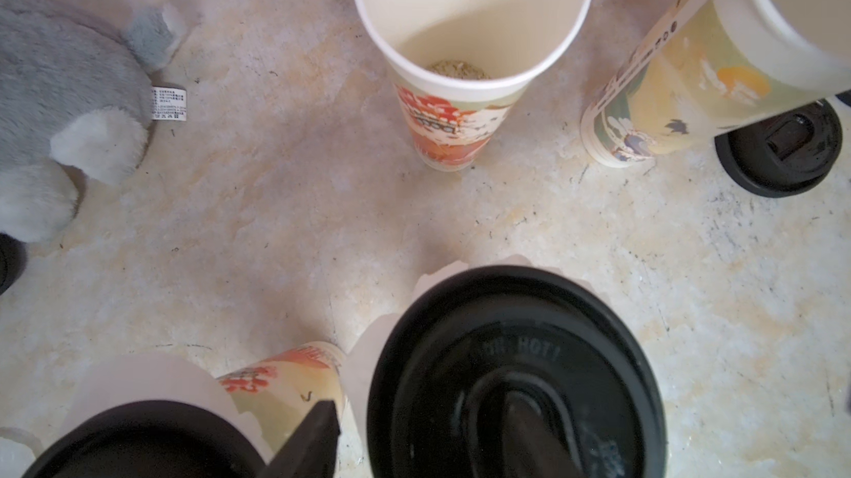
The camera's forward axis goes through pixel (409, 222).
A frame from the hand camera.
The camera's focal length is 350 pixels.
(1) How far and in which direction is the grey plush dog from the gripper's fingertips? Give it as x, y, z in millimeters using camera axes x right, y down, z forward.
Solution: (-243, -135, 124)
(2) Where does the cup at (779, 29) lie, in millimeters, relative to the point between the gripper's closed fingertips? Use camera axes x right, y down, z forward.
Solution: (128, -115, 26)
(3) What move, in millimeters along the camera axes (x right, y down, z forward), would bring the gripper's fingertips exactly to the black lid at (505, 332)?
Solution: (24, -22, 0)
